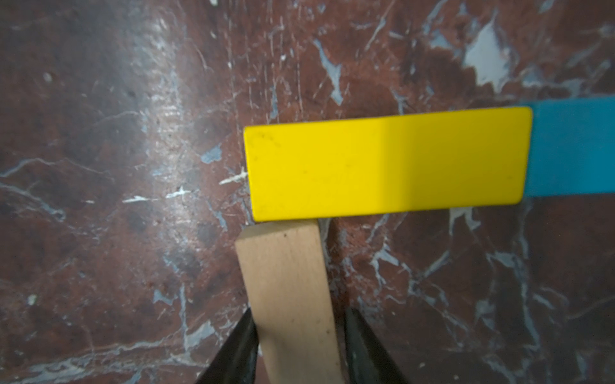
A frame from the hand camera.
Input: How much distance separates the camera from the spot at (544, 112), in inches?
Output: Looks like 2.7 inches.
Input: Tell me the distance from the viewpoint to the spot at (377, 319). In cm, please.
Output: 9.8 centimetres.
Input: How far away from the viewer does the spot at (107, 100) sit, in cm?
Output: Somewhere near 8.0 centimetres.
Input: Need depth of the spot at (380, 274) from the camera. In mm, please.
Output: Depth: 94 millimetres.
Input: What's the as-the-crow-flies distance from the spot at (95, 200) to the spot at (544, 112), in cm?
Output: Roughly 16.3 centimetres.
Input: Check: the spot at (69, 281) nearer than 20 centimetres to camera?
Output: Yep
